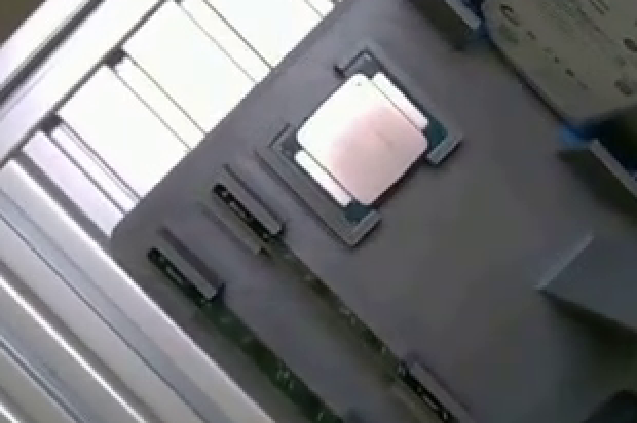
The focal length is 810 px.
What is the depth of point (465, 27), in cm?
30.1
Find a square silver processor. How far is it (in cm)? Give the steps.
Position in the image: (362, 138)
Opposite edges: (319, 183), (405, 97)
Apparent span = √((405 - 319)² + (183 - 97)²) = 122 px
Real span ≈ 4.8 cm
Depth = focal length × real span / apparent span = 810 × 4.8 / 122 = 31.9 cm
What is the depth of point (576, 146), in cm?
31.3
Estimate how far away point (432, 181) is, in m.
0.34
